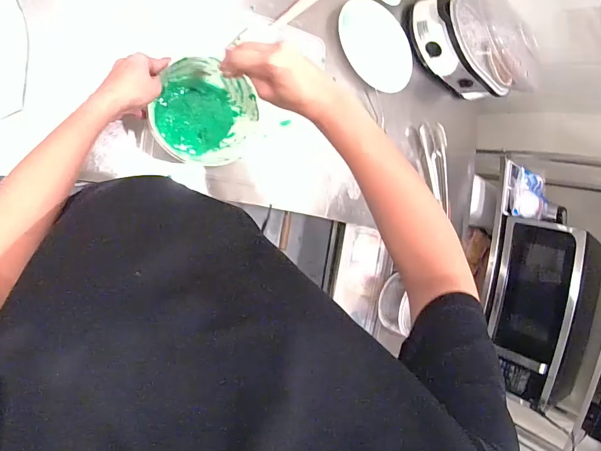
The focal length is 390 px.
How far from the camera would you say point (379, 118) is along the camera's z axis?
30.12 inches

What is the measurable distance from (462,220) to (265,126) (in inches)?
27.13

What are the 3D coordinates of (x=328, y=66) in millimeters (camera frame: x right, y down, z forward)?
(67, -301, 701)

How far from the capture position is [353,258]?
1430 mm

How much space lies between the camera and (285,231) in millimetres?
1207

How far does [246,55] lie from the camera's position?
0.349 metres

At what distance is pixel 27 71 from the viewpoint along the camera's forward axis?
1.325 feet

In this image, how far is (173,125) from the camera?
1.690ft

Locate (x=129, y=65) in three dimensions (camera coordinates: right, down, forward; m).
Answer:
(-0.171, -0.182, 0.371)

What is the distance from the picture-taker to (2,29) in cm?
36.7

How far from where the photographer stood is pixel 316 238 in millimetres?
1694

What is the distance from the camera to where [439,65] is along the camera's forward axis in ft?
2.729

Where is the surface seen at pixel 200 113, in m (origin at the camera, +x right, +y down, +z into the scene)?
(-0.135, -0.164, 0.532)
